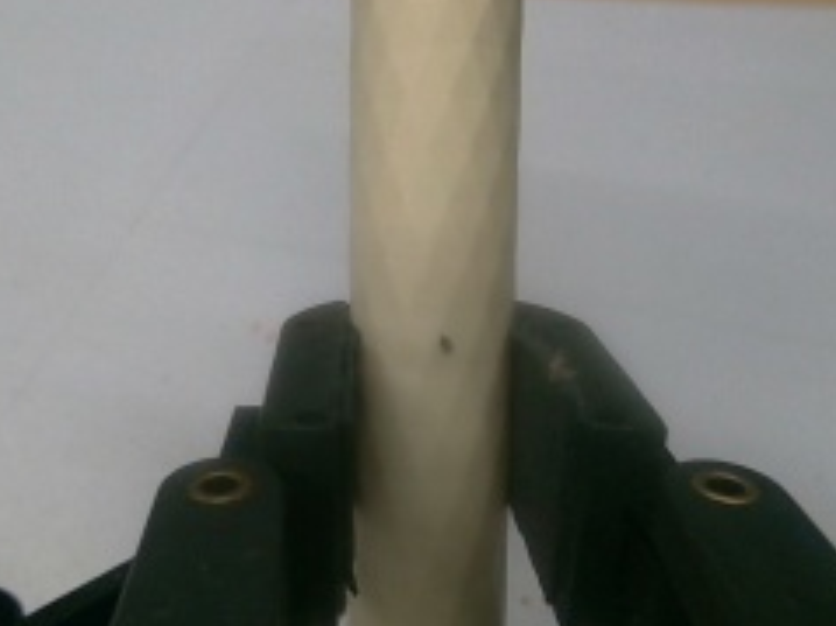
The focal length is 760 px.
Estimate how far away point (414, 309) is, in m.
0.089
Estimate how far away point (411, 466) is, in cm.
9.1
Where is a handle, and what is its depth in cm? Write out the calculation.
Location: (431, 190)
Opposite edges: (363, 344), (510, 348)
Size in the image = √((510 − 363)² + (348 − 344)²) = 147 px
True size ≈ 1.8 cm
Depth = focal length × true size / size in the image = 760 × 1.8 / 147 = 9.3 cm
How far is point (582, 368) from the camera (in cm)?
8.5
